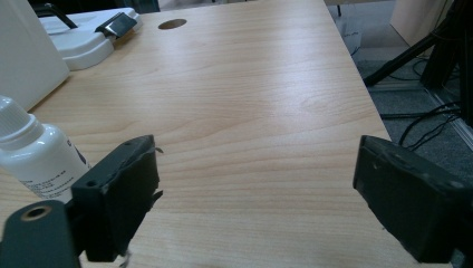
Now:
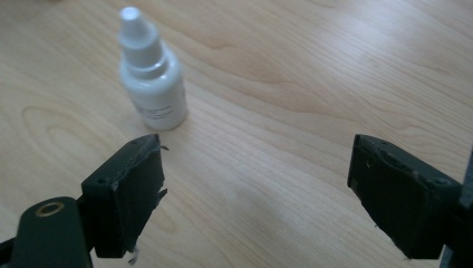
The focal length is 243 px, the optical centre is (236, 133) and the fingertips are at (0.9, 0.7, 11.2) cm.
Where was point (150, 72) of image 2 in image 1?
[20, 136]
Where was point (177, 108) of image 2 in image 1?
[77, 173]
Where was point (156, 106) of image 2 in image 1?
[48, 175]
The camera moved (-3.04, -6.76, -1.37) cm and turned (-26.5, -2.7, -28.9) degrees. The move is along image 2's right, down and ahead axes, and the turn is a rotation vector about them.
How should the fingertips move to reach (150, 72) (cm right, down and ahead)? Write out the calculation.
Match in image 1: (20, 136)
Lens distortion: small
With the camera's turn undone = (20, 136) rotated by (26.5, 2.7, 28.9) degrees = (54, -107)
Shift in y = -107 - 72 = -179 px
Pixels from centre = -107 - 133 = -240 px
Depth = (focal length · move down - pixels from centre · move ahead) / shift = (243 · (-6.76) - (-240) · (-1.37)) / (-179) = (-1642.68 - 328.8) / (-179) = -1971.48 / (-179) = 11.0 cm
Right of the camera = (x - centre x) · depth / focal length = (150 - 236) · 11.0 / 243 = -3.9 cm
Down from the camera = (y - centre y) · depth / focal length = (72 - 133) · 11.0 / 243 = -2.8 cm
Offset = (right, down, depth) - fingertips = (-3.9, -2.8, 11.0) - (0.9, 0.7, 11.2) = (-4.8, -3.5, -0.2) cm
Between the fingers? no
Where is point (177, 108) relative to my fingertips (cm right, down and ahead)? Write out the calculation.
Match in image 1: (77, 173)
Lens distortion: small
With the camera's turn undone = (77, 173) rotated by (26.5, 2.7, 28.9) degrees = (106, -25)
Shift in y = -25 - 108 = -133 px
Pixels from centre = -25 - 133 = -158 px
Depth = (focal length · move down - pixels from centre · move ahead) / shift = (243 · (-6.76) - (-158) · (-1.37)) / (-133) = (-1642.68 - 216.46) / (-133) = -1859.14 / (-133) = 14.0 cm
Right of the camera = (x - centre x) · depth / focal length = (177 - 236) · 14.0 / 243 = -3.4 cm
Down from the camera = (y - centre y) · depth / focal length = (108 - 133) · 14.0 / 243 = -1.4 cm
Offset = (right, down, depth) - fingertips = (-3.4, -1.4, 14.0) - (0.9, 0.7, 11.2) = (-4.3, -2.1, 2.8) cm
Between the fingers? no
